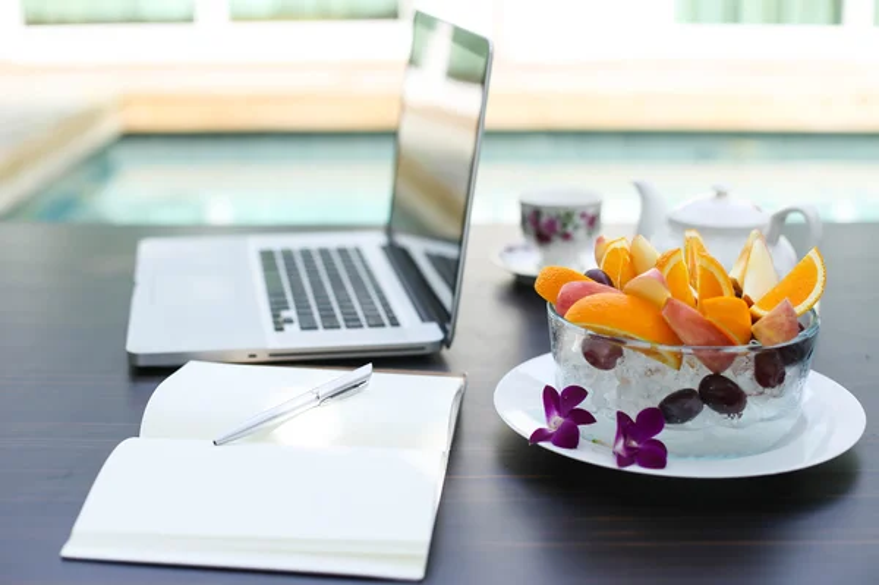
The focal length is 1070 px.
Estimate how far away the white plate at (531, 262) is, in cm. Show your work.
Opposite edges: (494, 256), (596, 266)
Real span ≈ 11.1 cm
Apparent span = sqrt((596 - 494)^2 + (266 - 256)^2) = 102 px
Distance from the camera = focal length * real span / apparent span = 1070 * 11.1 / 102 = 116.4 cm
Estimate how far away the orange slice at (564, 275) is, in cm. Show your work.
Opposite edges: (539, 296), (580, 272)
Real span ≈ 3.2 cm
Apparent span = sqrt((580 - 539)^2 + (296 - 272)^2) = 48 px
Distance from the camera = focal length * real span / apparent span = 1070 * 3.2 / 48 = 71.3 cm
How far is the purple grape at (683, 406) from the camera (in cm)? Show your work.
Opposite edges: (662, 415), (700, 397)
Real span ≈ 2.5 cm
Apparent span = sqrt((700 - 662)^2 + (415 - 397)^2) = 42 px
Distance from the camera = focal length * real span / apparent span = 1070 * 2.5 / 42 = 63.7 cm
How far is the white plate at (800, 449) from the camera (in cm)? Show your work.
Opposite edges: (493, 405), (864, 431)
Real span ≈ 23.9 cm
Apparent span = sqrt((864 - 493)^2 + (431 - 405)^2) = 372 px
Distance from the camera = focal length * real span / apparent span = 1070 * 23.9 / 372 = 68.7 cm
